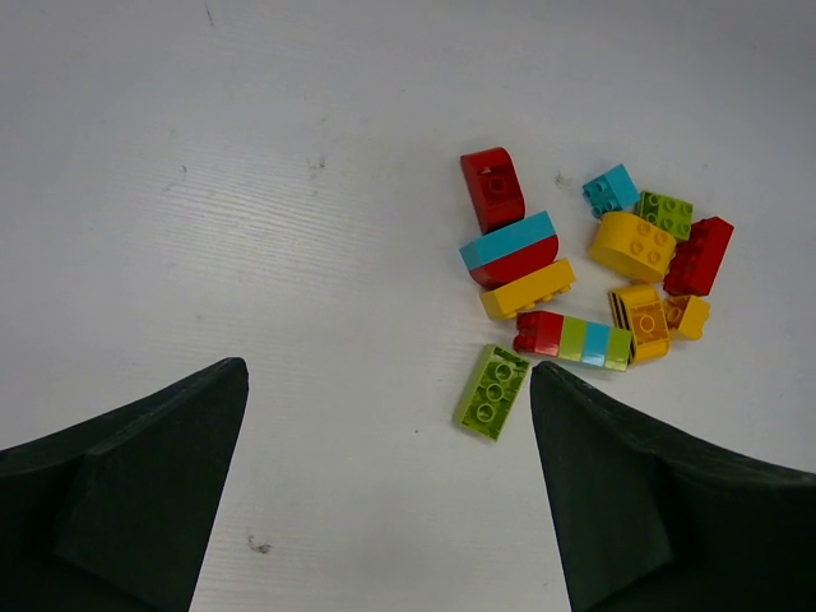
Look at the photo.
Prompt: Swinging the camera left or right would put the yellow brick at 553,279 farther from the centre of view. Which is it?
Response: Left

Prompt: Which answer, left or right, is the mistaken side of the gripper where the green brick at 500,370 sits in the camera view?
Response: Left

Prompt: If this photo were printed mirror-reversed across a two-page spread, which page would the yellow brick at 553,279 be on, right or left?
Response: Left

